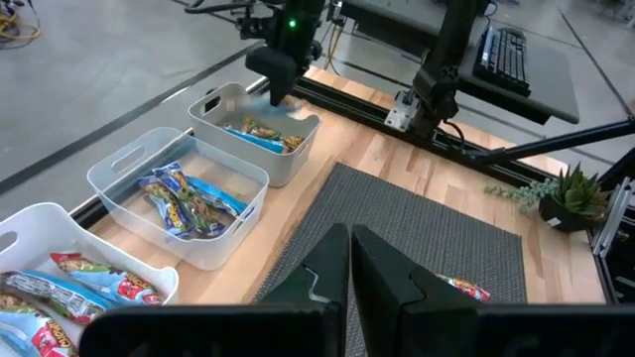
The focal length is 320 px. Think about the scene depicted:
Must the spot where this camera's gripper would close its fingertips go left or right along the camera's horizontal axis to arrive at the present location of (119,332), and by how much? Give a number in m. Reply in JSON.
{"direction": "left", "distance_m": 0.033}

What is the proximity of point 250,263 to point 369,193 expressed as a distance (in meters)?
0.245

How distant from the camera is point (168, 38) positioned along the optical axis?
2.626 m

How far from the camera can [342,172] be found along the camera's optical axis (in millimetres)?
601

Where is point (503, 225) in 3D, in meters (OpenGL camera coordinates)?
(0.332, -0.080, -0.578)

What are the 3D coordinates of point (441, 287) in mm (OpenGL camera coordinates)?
(24, -21, -64)

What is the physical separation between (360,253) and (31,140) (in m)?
2.170

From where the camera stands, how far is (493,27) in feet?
3.658

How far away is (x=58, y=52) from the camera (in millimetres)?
2207

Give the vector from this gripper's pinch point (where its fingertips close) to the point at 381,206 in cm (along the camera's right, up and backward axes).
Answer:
(9.5, -2.5, -44.5)

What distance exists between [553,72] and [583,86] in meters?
3.084

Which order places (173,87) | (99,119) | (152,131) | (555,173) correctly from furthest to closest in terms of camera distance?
(173,87) → (99,119) → (555,173) → (152,131)

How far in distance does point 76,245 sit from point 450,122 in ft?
2.375

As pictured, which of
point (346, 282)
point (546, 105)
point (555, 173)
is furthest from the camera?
point (546, 105)

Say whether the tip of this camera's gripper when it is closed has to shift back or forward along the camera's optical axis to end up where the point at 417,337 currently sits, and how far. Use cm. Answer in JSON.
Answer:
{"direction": "back", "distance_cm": 5.8}

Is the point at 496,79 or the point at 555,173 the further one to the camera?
the point at 496,79

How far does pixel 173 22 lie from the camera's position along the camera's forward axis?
2847mm

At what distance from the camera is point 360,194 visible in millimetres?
566

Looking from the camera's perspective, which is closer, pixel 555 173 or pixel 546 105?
pixel 555 173

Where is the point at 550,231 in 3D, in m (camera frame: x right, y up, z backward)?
(0.427, -0.093, -0.591)

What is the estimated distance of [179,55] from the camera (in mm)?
2471

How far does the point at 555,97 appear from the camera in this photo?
34.07 inches

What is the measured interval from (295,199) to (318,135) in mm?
189

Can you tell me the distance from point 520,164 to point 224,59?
7.799 ft

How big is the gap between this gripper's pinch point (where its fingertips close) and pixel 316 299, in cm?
5.1

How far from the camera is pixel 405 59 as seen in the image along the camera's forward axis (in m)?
3.187
